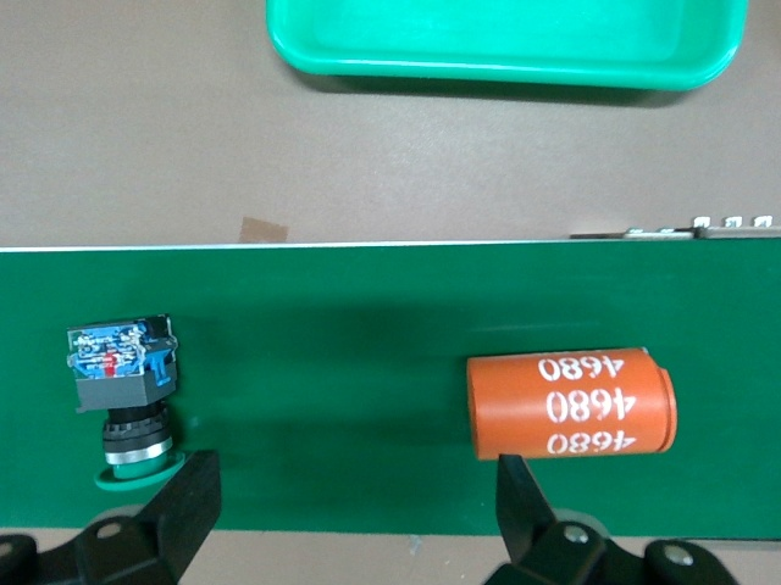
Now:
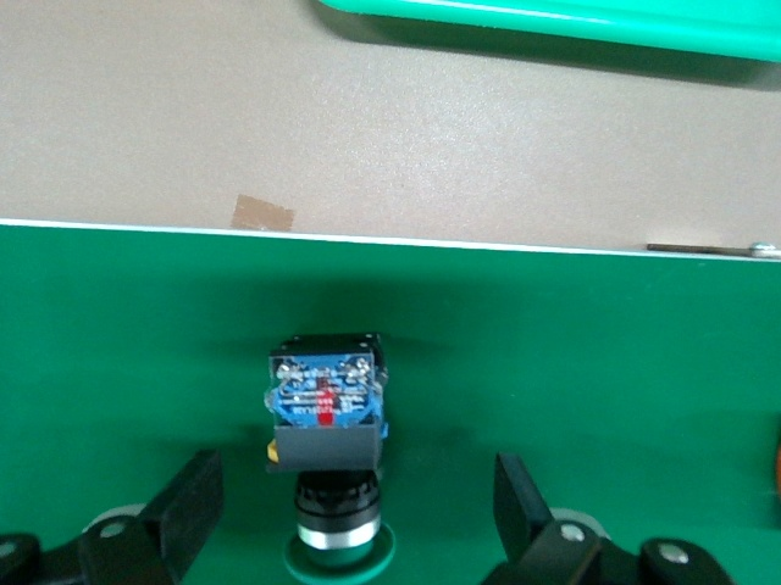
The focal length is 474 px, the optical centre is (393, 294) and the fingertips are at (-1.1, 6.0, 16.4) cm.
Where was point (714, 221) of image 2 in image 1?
[622, 212]
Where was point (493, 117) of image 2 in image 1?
[438, 143]
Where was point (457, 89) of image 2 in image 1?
[408, 123]
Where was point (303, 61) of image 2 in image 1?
[287, 111]
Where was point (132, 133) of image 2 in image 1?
[159, 175]
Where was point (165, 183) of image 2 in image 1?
[185, 212]
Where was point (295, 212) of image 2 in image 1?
[289, 228]
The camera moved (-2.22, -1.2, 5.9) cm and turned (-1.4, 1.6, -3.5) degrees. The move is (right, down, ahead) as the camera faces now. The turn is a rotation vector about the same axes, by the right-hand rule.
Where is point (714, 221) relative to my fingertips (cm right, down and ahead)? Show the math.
Match in image 1: (622, 212)
Lens distortion: small
Without the rotation = (622, 212) rotated by (1.4, -1.6, 3.5) degrees = (612, 215)
Shift in x = 612 - 714 = -102 px
Pixels from centre = 612 - 393 = 219 px
Depth = (focal length * move right - pixels from centre * move ahead) / shift = (474 * (-2.22) - 219 * 5.9) / (-102) = (-1052.28 - 1292.1) / (-102) = -2344.38 / (-102) = 23.0 cm
Right of the camera ~ 15.8 cm
Down from the camera ~ -3.6 cm
From the fingertips = (right, down, depth) - fingertips = (15.8, -3.6, 23.0) - (-1.1, 6.0, 16.4) = (16.9, -9.6, 6.6) cm
Would closing now pinch that exact spot? no
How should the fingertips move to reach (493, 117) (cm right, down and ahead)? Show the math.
Match in image 1: (438, 143)
Lens distortion: small
Without the rotation = (438, 143) rotated by (1.4, -1.6, 3.5) degrees = (435, 133)
Shift in x = 435 - 493 = -58 px
Pixels from centre = 435 - 393 = 42 px
Depth = (focal length * move right - pixels from centre * move ahead) / shift = (474 * (-2.22) - 42 * 5.9) / (-58) = (-1052.28 - 247.8) / (-58) = -1300.08 / (-58) = 22.4 cm
Right of the camera = (x - centre x) * depth / focal length = (493 - 393) * 22.4 / 474 = 4.7 cm
Down from the camera = (y - centre y) * depth / focal length = (117 - 294) * 22.4 / 474 = -8.4 cm
From the fingertips = (right, down, depth) - fingertips = (4.7, -8.4, 22.4) - (-1.1, 6.0, 16.4) = (5.8, -14.4, 6.0) cm
Would closing now pinch that exact spot? no
